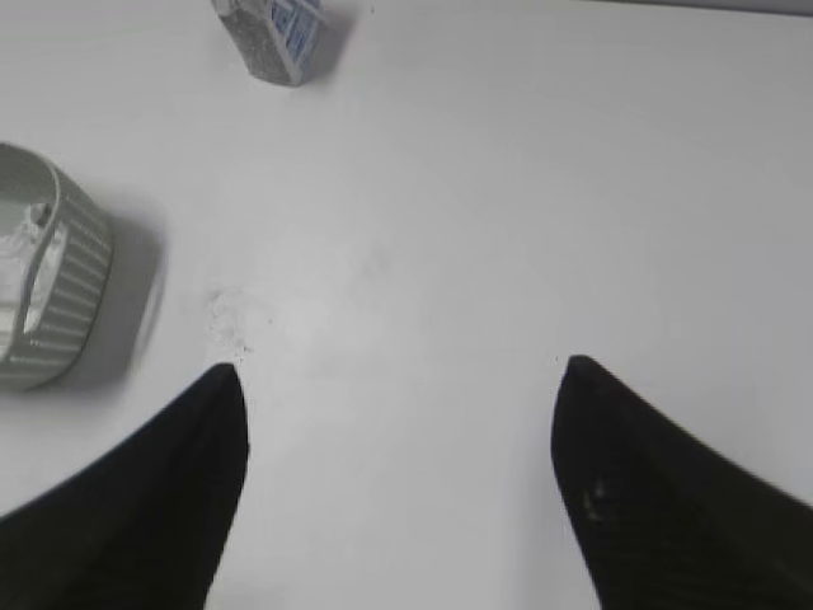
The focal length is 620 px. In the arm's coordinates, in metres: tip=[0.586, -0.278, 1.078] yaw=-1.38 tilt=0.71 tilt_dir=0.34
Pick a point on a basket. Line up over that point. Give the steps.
Basket: pixel (43, 336)
Where the gripper would land: (452, 444)
Gap right in the image ≈ -0.228 m
Gap up in the image ≈ 0.062 m
Image right, in the arm's axes = (cos(yaw), sin(yaw)) = (cos(-1.38), sin(-1.38)) = (0.190, -0.982)
Image up, in the arm's axes = (-sin(yaw), cos(yaw)) = (0.982, 0.190)
Move = gap right × image right + gap up × image up = -0.228 × (0.190, -0.982) + 0.062 × (0.982, 0.190) = (0.018, 0.236) m
Target = tip + move = (0.586, -0.278) + (0.018, 0.236) = (0.604, -0.042) m
Length of the move = √(0.018² + 0.236²) = 0.237 m
Already lined up (within 0.02 m)? 0.237 ≥ 0.02, so no
